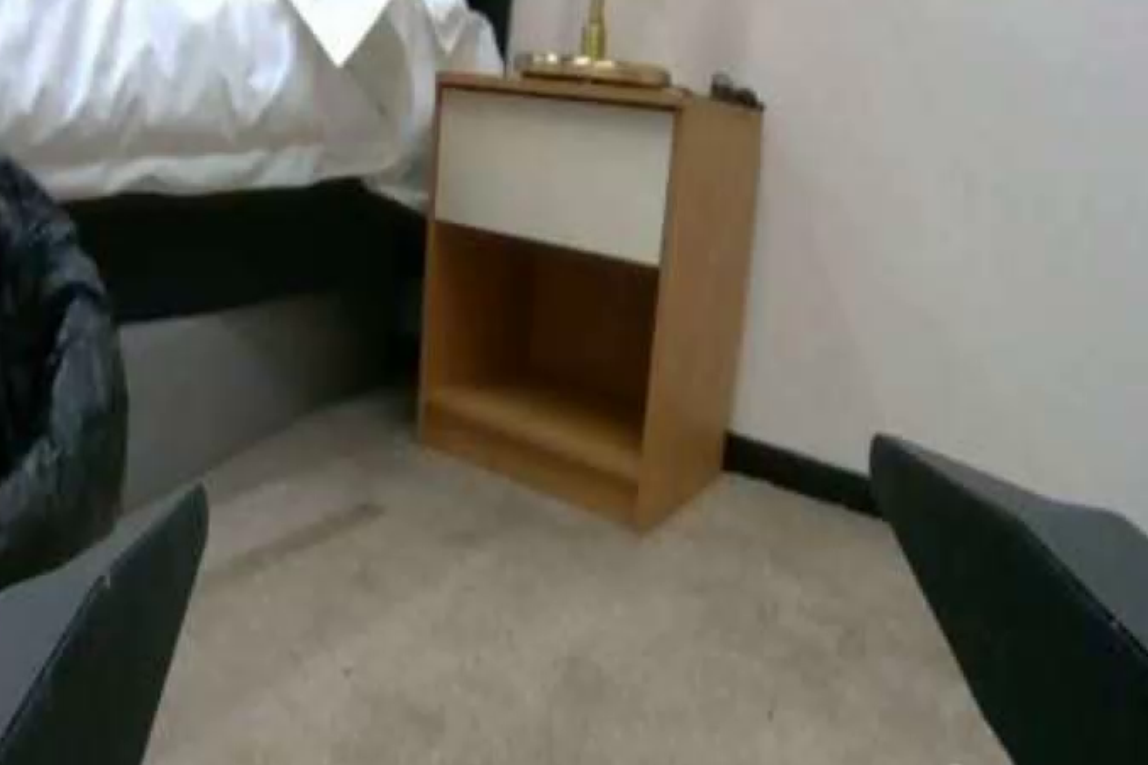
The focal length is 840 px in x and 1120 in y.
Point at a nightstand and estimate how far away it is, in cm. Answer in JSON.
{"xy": [578, 283], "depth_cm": 146.1}
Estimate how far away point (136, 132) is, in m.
0.869
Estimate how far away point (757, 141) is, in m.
1.240
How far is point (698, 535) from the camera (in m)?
1.138
